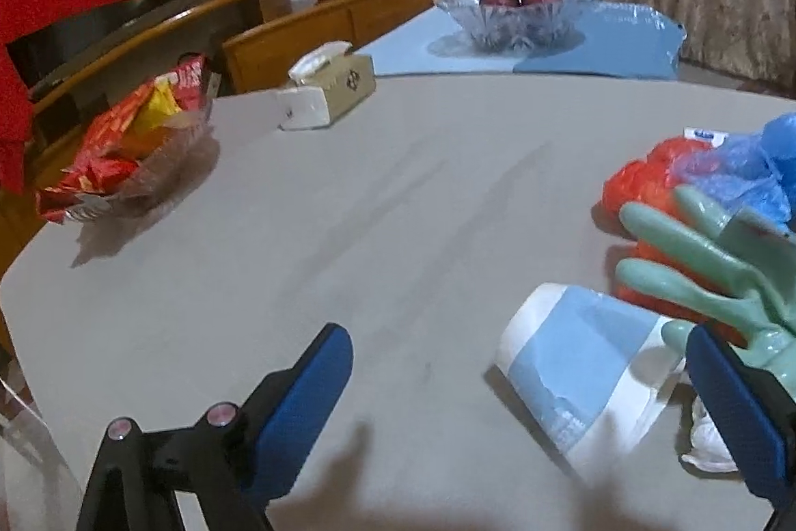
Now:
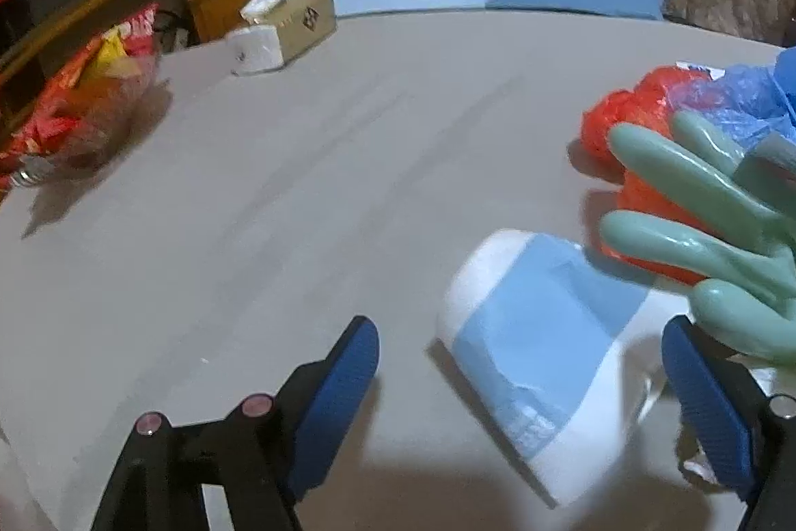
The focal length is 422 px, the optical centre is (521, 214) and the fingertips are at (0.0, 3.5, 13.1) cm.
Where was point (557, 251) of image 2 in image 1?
[586, 298]
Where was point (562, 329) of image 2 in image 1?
[589, 354]
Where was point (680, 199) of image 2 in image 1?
[674, 258]
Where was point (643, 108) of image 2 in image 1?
[652, 177]
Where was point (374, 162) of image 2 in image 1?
[428, 222]
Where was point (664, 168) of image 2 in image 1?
[663, 237]
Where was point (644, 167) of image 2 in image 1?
[648, 235]
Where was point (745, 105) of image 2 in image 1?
[737, 170]
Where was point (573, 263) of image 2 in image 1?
[597, 307]
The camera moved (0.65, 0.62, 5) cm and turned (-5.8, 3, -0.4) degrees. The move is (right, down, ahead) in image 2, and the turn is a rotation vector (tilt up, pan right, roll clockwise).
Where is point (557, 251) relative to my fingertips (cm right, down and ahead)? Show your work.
In image 1: (586, 298)
Lens distortion: small
Corrected for the turn = (586, 298) rotated by (5.8, -3, 0.4) degrees = (562, 254)
Shift in x = 562 − 557 = 5 px, too small to triangulate
Estimated depth ≈ 14.0 cm
Right of the camera = (x − centre x) × depth / focal length = (557 − 521) × 14.0 / 422 = 1.2 cm
Down from the camera = (y − centre y) × depth / focal length = (251 − 214) × 14.0 / 422 = 1.2 cm
Offset = (right, down, depth) − fingertips = (1.2, 1.2, 14.0) − (0.0, 3.5, 13.1) = (1.2, -2.3, 0.9) cm
Would the fingertips close on that exact spot? no
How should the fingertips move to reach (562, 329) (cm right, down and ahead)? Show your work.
In image 1: (589, 354)
Lens distortion: too large to triangulate
Estimated depth ≈ 12.6 cm
Right of the camera = (x − centre x) × depth / focal length = (562 − 521) × 12.6 / 422 = 1.2 cm
Down from the camera = (y − centre y) × depth / focal length = (329 − 214) × 12.6 / 422 = 3.4 cm
Offset = (right, down, depth) − fingertips = (1.2, 3.4, 12.6) − (0.0, 3.5, 13.1) = (1.2, -0.1, -0.5) cm
Would the fingertips close on that exact spot? yes
